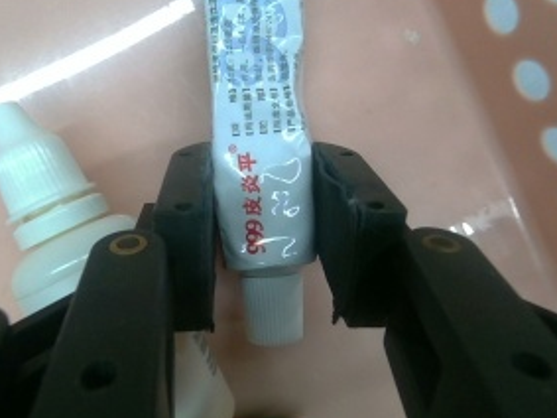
Operator: Of the spot at pixel (540, 245) and the white dropper bottle at (44, 215), which is a longer way from the camera?
Robot: the spot at pixel (540, 245)
Operator: What distance is the white ointment tube at (256, 139) from the camera at?
Robot: 9.0 cm
Operator: Compute the depth of the spot at pixel (111, 52) in camera coordinates.
Robot: 10.1 cm
Operator: Which is at less depth: the spot at pixel (172, 103) or the spot at pixel (516, 371)?
Robot: the spot at pixel (516, 371)
Operator: Can you tell if the spot at pixel (148, 176) is closer to the camera than the spot at pixel (121, 334)?
Robot: no
Operator: What depth would a depth sensor at the camera report for the spot at pixel (91, 332)?
Robot: 5.5 cm
